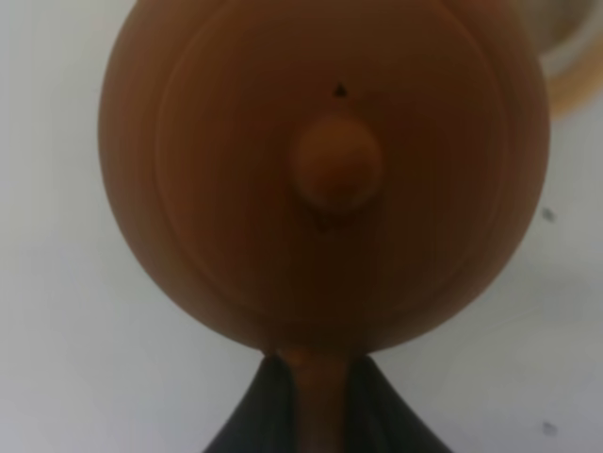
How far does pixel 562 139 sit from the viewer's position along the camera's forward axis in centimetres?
18.4

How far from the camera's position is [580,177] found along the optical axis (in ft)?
0.607

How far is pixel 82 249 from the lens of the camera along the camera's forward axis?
0.857 ft

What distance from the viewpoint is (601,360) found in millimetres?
194

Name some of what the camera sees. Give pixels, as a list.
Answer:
- loop handle [318, 406]
- lid knob [336, 170]

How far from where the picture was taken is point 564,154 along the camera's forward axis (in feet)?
0.606

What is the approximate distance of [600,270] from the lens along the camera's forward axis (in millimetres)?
189
